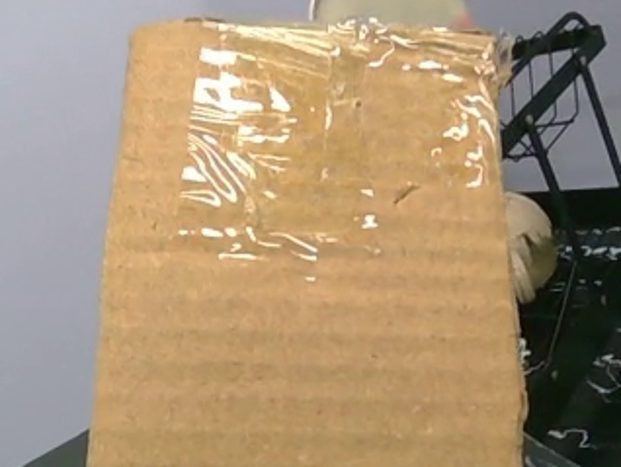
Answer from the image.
how far away is point 407,409 from point 608,292
Answer in centimetres.
Answer: Just about 69.7 cm.
In this picture, how far from the camera is point 407,409? Answer in centimetres.
Answer: Approximately 8.6 cm.
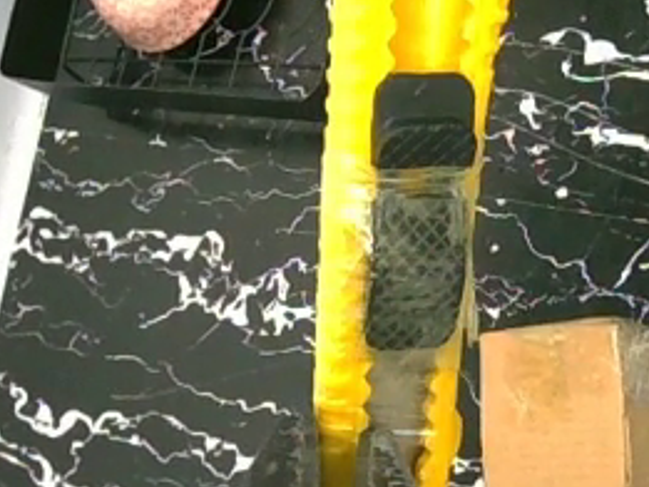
how far away is point 227,93 from point 23,339
Answer in centimetres.
Answer: Just about 27.3 cm.
In this picture, how far from the camera is point 262,301? Answer in centimetres.
Answer: Approximately 63.8 cm.
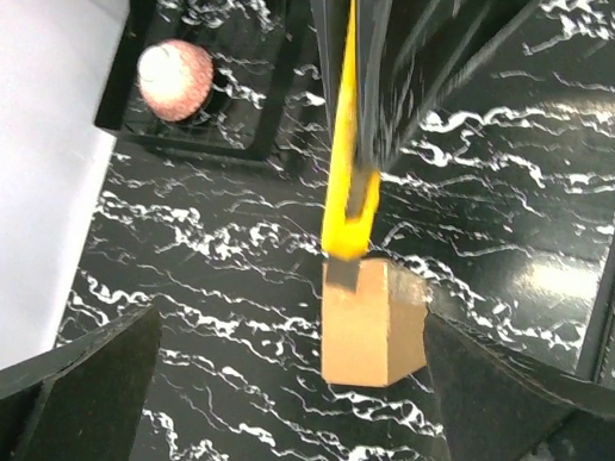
how far away is point 141,244 from point 28,27
Answer in centimetres.
Answer: Just about 32.9 cm.
In this picture, how far from the camera is point 320,209? Answer in centimetres.
Answer: Approximately 58.3 cm.
